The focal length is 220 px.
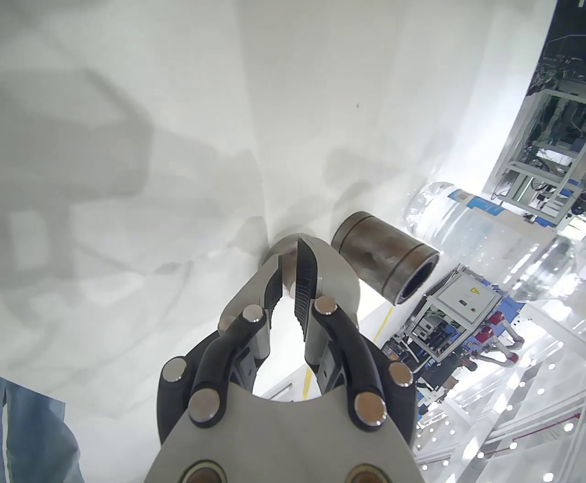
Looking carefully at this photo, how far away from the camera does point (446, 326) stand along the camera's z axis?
3904mm

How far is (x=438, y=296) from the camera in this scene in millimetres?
3825

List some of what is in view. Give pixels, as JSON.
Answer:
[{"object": "clear water bottle", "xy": [480, 221]}, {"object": "dark metal cylinder", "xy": [383, 257]}]

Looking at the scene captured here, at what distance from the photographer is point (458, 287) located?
384.1 cm
